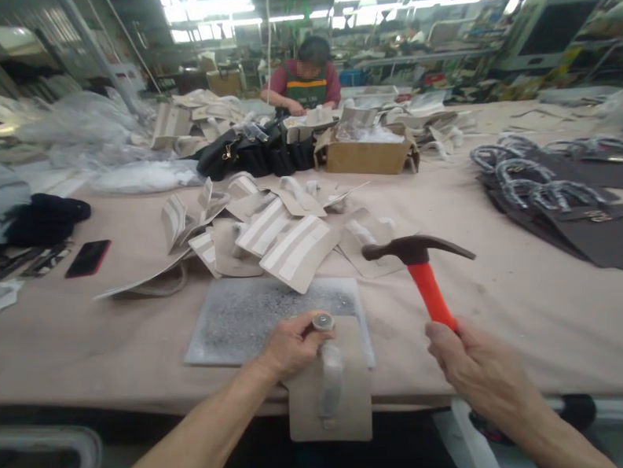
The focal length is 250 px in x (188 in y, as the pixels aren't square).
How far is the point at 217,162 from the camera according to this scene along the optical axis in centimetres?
85.2

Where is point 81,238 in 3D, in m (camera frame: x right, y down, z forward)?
(-0.667, 0.016, 0.641)

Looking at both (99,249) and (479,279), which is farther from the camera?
(99,249)

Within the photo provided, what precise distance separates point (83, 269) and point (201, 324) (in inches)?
15.76

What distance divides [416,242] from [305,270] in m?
0.267

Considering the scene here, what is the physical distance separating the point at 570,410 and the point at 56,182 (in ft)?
4.987

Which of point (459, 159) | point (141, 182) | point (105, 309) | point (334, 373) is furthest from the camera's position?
point (459, 159)

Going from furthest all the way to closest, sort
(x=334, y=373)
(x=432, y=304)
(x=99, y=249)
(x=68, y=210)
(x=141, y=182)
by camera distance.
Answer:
(x=141, y=182), (x=68, y=210), (x=99, y=249), (x=334, y=373), (x=432, y=304)

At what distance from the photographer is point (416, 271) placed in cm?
29.4

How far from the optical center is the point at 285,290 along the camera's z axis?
0.487 metres

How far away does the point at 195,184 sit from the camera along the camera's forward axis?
0.855 meters

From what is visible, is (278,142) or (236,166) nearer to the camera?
(278,142)

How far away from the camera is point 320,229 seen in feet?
1.938

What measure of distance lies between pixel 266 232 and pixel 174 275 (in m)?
0.245

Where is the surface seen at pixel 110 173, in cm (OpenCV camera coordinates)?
(-79.7, -31.7, 89.4)

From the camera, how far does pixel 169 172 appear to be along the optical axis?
34.72 inches

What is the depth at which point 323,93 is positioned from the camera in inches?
64.86

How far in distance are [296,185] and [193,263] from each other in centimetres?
38.0

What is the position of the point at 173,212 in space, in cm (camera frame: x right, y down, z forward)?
(-40.1, -8.1, 67.4)

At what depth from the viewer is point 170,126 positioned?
1.020 meters

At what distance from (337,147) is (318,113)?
395mm

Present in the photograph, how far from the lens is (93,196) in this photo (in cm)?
81.4

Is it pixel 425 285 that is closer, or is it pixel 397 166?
pixel 425 285
